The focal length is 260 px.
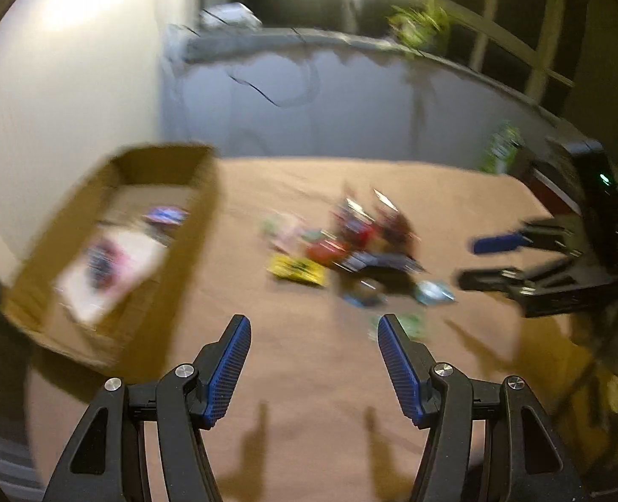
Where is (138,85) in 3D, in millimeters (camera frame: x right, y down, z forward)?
(-362, -347, 380)

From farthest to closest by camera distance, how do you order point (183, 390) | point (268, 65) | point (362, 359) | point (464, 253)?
point (268, 65), point (464, 253), point (362, 359), point (183, 390)

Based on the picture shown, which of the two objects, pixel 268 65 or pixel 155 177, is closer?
pixel 155 177

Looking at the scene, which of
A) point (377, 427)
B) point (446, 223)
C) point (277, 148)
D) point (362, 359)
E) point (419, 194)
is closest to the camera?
point (377, 427)

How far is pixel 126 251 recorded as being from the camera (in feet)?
0.601

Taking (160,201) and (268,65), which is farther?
(268,65)

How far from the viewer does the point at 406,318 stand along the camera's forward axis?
21.4 cm

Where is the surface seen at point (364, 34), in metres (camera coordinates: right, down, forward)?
(0.292, -1.175, 1.025)

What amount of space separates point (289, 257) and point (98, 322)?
0.588 ft

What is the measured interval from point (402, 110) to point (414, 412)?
0.847 m

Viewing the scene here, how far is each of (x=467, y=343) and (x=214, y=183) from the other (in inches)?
12.01

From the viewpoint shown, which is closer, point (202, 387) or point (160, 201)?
point (202, 387)

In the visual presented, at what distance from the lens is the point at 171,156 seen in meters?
0.275

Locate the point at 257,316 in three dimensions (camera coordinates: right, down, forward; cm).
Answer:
(-4.2, 5.3, 20.5)

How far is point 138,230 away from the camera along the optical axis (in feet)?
0.685

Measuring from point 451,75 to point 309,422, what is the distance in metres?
0.933

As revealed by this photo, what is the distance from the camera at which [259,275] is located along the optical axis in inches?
9.14

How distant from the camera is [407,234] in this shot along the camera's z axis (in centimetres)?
24.4

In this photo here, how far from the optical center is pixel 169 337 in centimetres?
17.6

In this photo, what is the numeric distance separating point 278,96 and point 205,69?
0.225 m

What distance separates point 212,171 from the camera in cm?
25.1

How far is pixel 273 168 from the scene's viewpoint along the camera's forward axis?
350mm

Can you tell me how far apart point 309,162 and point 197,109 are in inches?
18.92
